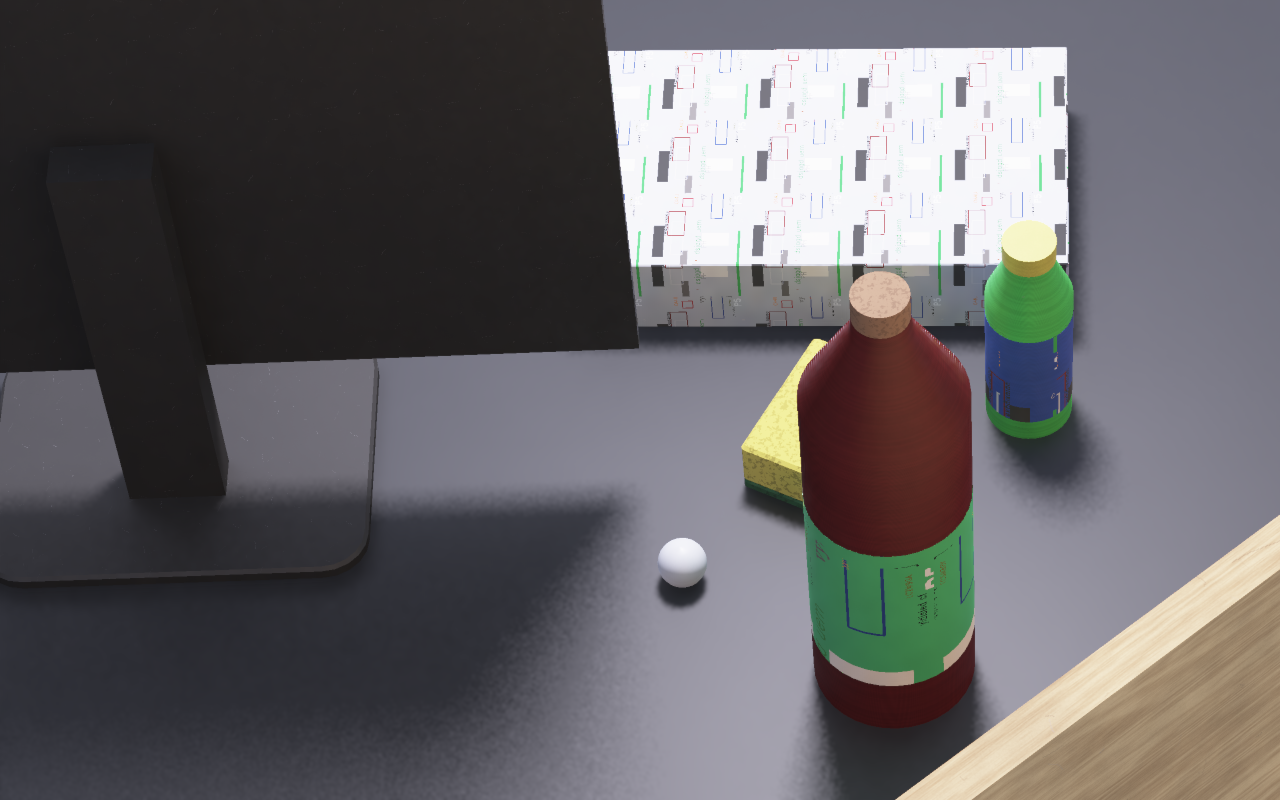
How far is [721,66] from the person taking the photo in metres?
2.556

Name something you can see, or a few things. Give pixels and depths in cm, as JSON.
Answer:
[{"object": "ball", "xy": [682, 562], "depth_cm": 236.7}, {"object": "bottle", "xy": [888, 513], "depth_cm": 216.9}]

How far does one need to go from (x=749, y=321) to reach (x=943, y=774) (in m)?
0.812

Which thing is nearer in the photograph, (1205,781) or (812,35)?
(1205,781)

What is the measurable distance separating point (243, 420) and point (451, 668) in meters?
0.213

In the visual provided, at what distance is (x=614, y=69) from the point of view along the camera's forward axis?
2561 millimetres

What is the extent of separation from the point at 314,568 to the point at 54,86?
340 mm

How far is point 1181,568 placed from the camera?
2.371 metres

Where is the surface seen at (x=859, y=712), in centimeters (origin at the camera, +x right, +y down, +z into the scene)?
(11.8, 16.8, 231.5)

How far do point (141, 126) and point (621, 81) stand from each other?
1.336ft

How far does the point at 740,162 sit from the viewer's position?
2507 millimetres

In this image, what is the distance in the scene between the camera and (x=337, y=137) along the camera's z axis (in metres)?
2.240

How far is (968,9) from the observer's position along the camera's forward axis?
2.648m

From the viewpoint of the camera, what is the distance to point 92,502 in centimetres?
244.0

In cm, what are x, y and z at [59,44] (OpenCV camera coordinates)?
(-29.5, -18.1, 218.7)

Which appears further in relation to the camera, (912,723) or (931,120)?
(931,120)

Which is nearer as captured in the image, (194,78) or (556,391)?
(194,78)

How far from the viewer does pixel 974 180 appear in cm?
248.6
